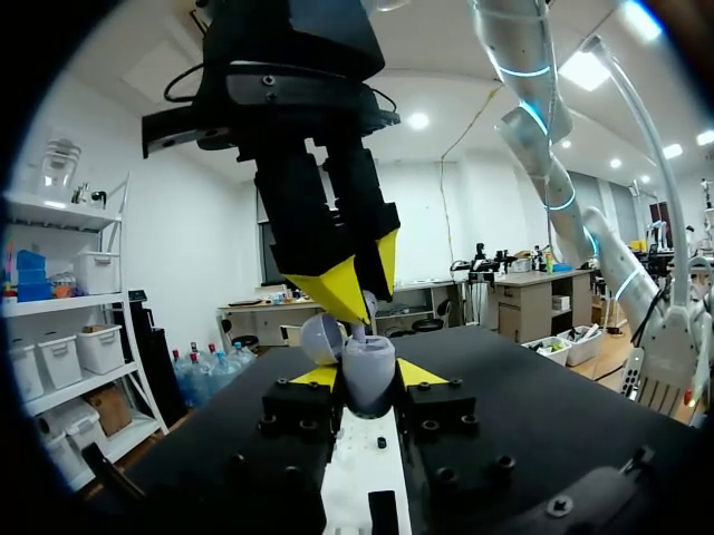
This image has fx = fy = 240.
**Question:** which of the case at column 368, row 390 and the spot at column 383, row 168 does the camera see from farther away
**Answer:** the spot at column 383, row 168

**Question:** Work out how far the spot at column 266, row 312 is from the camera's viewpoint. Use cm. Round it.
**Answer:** about 293 centimetres

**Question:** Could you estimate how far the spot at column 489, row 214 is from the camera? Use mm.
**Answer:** about 2736 millimetres

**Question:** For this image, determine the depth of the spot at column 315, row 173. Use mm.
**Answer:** about 83 millimetres

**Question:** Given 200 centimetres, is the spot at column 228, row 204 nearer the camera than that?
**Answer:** no

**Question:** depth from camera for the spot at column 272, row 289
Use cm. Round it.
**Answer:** about 301 centimetres

